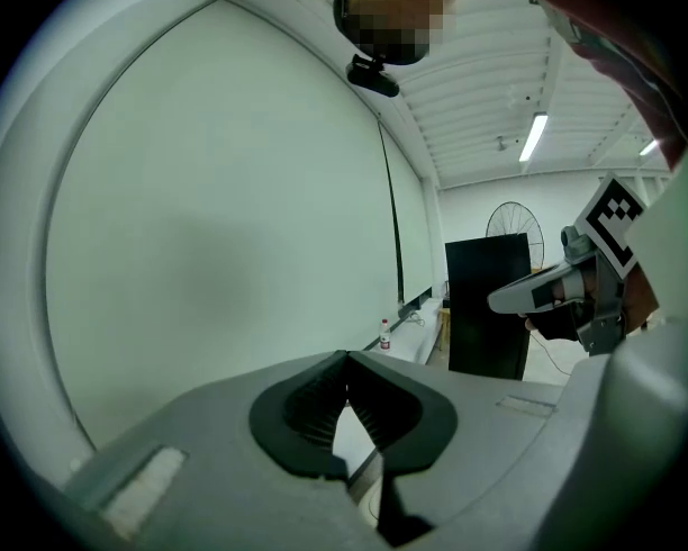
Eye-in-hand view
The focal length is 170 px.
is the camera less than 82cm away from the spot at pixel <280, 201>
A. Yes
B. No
A
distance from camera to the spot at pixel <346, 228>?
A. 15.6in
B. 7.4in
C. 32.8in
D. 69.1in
C
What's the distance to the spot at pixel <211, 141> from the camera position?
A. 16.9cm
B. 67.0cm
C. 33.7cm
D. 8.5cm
C
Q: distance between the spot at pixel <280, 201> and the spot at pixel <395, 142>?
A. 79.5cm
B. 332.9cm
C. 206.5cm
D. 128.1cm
C
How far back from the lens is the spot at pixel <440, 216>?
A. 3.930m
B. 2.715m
B
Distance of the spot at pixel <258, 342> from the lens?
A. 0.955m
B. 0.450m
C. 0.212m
B
